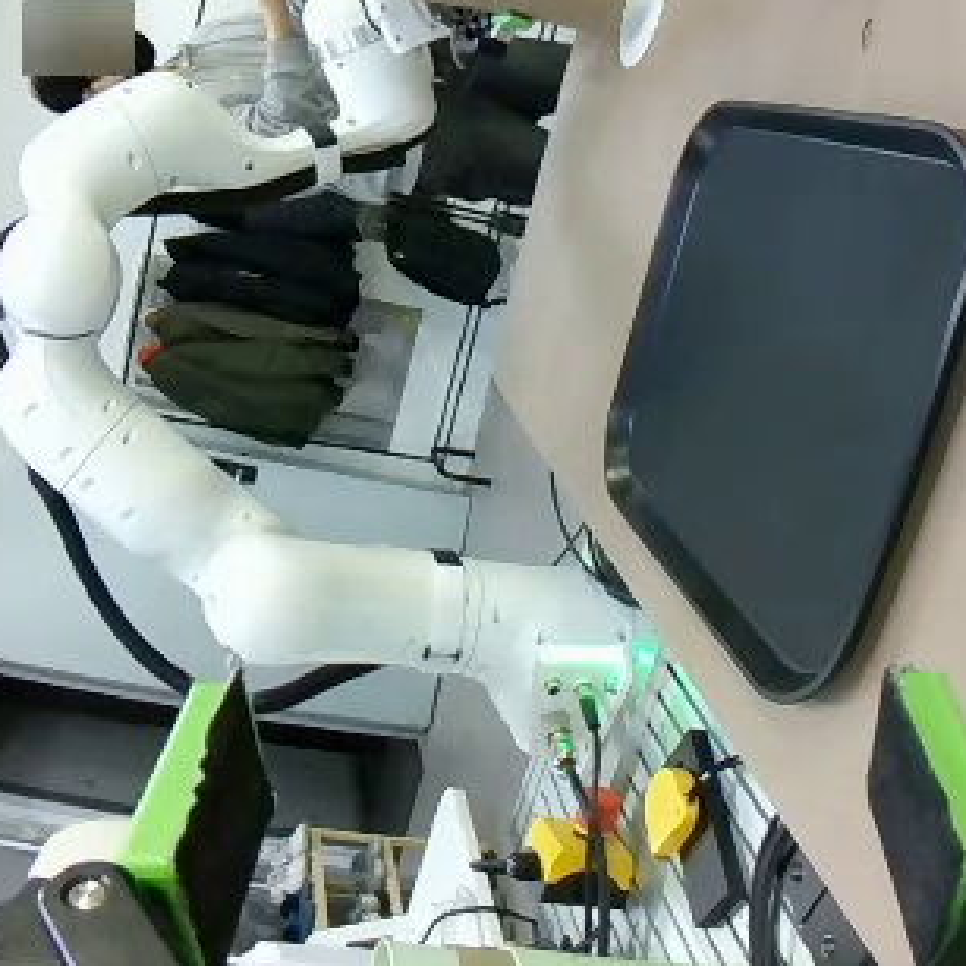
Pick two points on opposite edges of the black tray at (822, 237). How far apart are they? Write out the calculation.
Physical span: about 26.4 cm
Edge pixels: (716, 634), (858, 118)
Apparent span = sqrt((858 - 716)^2 + (634 - 118)^2) = 535 px
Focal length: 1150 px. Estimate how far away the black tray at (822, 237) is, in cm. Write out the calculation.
Depth = focal length * physical span / apparent span = 1150 * 26.4 / 535 = 56.7 cm
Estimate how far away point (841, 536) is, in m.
0.492
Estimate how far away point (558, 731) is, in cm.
100.4
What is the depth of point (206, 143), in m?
1.063
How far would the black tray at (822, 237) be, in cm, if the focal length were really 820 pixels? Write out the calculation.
Depth = focal length * physical span / apparent span = 820 * 26.4 / 535 = 40.5 cm
